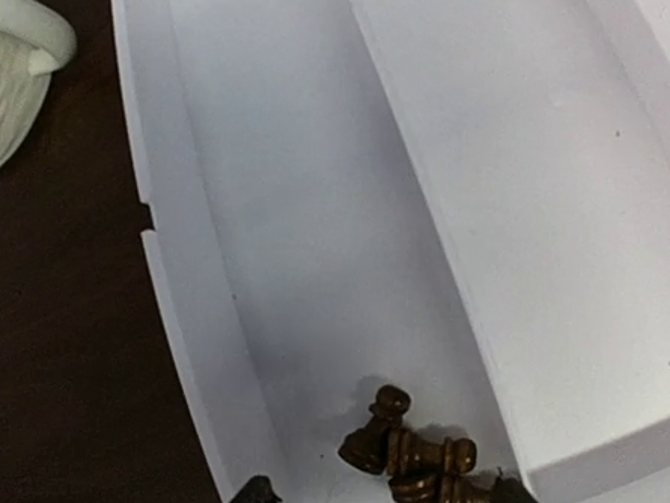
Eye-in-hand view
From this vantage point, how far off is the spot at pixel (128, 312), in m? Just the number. 0.198
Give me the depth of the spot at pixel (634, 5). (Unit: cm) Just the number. 14.5
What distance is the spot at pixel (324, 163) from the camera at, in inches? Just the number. 6.9
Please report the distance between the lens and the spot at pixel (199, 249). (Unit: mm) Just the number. 169
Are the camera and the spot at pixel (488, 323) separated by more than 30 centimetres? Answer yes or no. no
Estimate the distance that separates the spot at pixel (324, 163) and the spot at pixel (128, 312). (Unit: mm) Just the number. 102
